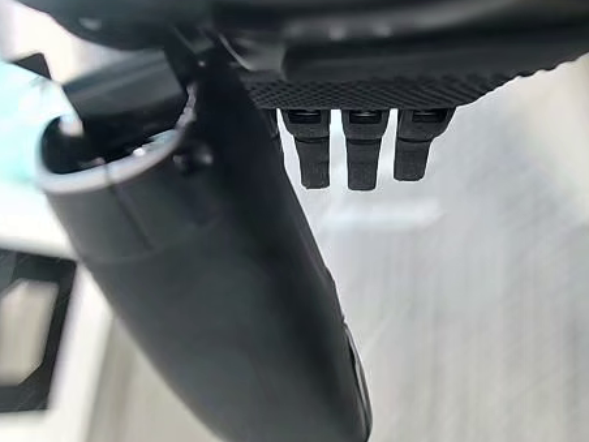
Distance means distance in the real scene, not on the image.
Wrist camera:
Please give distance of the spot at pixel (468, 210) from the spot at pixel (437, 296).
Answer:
6.2 inches
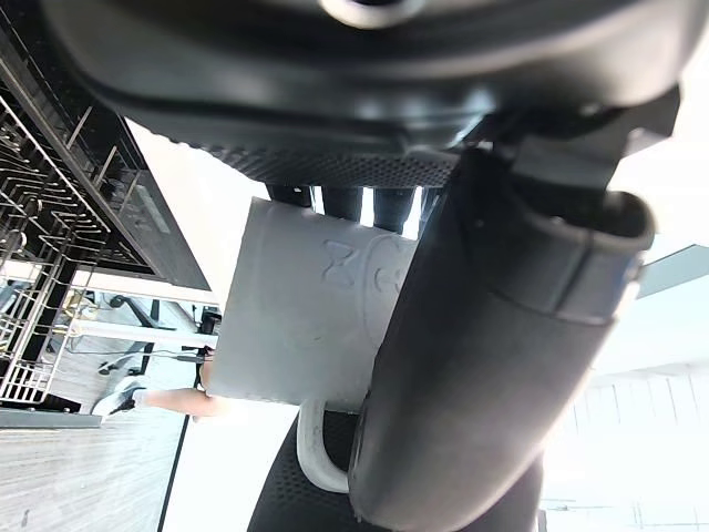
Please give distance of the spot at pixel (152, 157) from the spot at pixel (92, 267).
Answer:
18.8 inches
